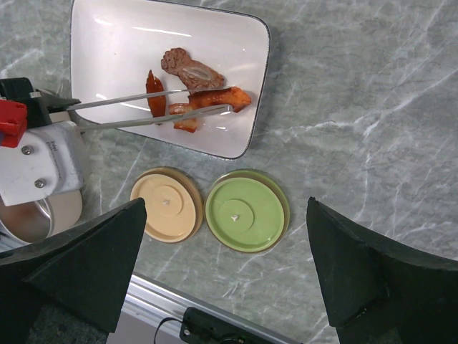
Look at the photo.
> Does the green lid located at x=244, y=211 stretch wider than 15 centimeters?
Nope.
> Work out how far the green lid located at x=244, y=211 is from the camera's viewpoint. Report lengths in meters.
0.367 meters or so.
